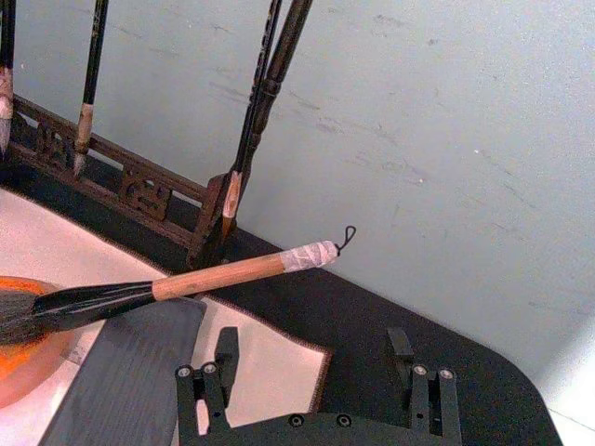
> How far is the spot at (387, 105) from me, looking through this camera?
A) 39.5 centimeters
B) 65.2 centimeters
A
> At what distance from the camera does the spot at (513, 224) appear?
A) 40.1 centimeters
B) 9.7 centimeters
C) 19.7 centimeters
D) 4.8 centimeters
A
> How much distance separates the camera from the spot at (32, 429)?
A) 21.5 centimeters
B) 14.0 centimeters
A
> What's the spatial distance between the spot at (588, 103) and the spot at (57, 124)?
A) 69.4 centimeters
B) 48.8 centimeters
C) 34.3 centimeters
B
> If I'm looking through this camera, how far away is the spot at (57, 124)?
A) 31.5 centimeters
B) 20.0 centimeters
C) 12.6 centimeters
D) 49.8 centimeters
A
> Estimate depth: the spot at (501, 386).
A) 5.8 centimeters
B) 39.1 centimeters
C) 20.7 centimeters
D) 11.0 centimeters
B
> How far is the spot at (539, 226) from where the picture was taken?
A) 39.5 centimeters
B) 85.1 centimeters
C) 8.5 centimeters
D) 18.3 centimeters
A
